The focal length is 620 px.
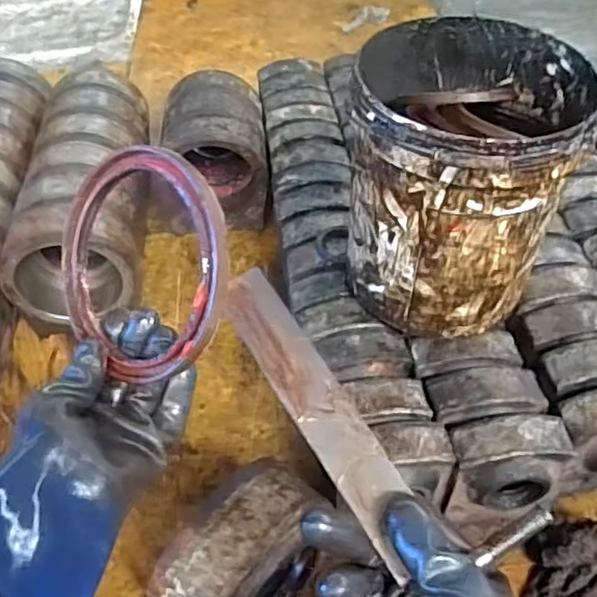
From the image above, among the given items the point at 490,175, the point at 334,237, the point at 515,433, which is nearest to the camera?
the point at 490,175

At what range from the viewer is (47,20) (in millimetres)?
2038

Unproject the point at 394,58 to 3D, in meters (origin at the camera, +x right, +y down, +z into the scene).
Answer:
(0.133, -0.335, 0.868)

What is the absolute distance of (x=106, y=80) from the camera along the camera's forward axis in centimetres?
132.8

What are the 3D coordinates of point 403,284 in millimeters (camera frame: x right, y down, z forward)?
(142, -19, 842)

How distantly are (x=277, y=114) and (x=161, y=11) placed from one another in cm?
97.5

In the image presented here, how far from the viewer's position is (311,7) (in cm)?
208.1

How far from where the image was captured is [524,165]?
2.123ft

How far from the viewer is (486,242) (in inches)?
29.57

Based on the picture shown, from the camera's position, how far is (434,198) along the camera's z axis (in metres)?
0.72

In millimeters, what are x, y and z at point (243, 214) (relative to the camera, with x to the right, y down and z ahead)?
(-119, -180, 1335)

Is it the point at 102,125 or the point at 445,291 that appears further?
the point at 102,125

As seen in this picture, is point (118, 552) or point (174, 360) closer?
point (174, 360)

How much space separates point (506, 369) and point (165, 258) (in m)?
0.74

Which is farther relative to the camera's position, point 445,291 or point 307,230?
point 307,230

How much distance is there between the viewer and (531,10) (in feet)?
6.58

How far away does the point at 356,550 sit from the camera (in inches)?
13.57

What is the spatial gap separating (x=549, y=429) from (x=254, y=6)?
1789 mm

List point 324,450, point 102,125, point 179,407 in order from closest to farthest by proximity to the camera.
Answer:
point 324,450, point 179,407, point 102,125

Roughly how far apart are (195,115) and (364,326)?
1.879 feet

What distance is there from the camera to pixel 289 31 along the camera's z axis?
6.521 ft

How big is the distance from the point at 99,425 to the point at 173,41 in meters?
1.75

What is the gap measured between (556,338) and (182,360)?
697 millimetres
